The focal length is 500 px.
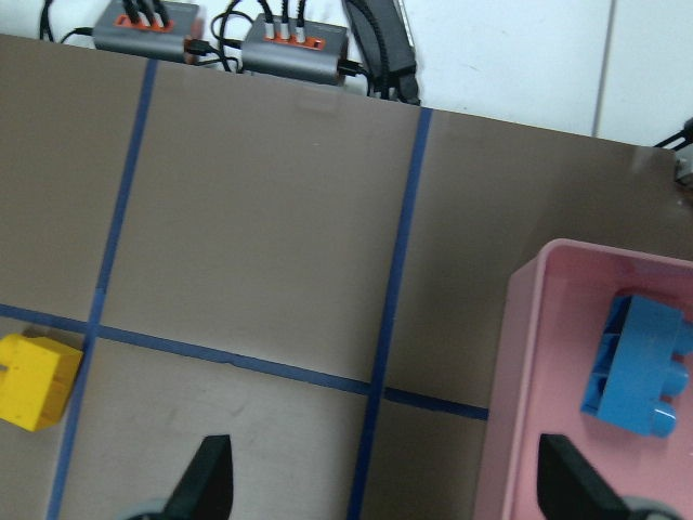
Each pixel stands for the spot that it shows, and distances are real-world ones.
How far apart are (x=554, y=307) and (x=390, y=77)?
255 mm

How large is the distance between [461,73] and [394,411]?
329 millimetres

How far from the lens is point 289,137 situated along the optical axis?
1.399ft

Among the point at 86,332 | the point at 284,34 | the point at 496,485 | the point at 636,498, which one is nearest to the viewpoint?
the point at 496,485

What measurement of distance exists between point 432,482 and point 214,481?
30.7cm

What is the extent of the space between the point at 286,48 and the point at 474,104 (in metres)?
0.19

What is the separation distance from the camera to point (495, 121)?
418 millimetres

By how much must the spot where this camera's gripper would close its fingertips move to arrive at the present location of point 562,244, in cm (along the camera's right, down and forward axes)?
(11.6, -6.8, 14.2)

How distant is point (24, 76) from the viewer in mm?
444

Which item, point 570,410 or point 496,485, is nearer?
point 496,485

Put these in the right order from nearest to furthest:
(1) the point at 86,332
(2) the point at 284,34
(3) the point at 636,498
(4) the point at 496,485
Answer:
(4) the point at 496,485, (3) the point at 636,498, (1) the point at 86,332, (2) the point at 284,34

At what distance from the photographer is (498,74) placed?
495 millimetres

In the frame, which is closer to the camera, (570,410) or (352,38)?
(570,410)

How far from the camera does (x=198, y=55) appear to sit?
49.0 cm

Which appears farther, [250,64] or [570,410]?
[250,64]

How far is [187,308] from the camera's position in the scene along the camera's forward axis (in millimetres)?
417

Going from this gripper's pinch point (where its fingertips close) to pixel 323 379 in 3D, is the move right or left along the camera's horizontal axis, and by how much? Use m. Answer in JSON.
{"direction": "left", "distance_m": 0.033}

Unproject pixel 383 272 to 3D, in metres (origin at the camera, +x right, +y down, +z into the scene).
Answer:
(0.028, 0.008, 0.411)

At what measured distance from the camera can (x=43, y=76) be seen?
0.44m

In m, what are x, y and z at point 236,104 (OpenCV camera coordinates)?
(-0.097, -0.136, 0.432)

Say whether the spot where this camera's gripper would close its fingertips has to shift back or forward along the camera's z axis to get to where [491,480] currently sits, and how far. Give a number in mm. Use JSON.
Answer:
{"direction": "forward", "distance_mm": 197}

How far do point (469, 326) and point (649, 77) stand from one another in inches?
12.28

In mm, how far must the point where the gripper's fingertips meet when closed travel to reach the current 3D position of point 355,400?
248

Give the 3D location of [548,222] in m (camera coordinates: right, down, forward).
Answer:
(0.162, -0.032, 0.408)

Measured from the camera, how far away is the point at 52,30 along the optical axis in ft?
1.66

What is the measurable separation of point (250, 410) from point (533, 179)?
0.30 m

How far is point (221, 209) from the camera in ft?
1.39
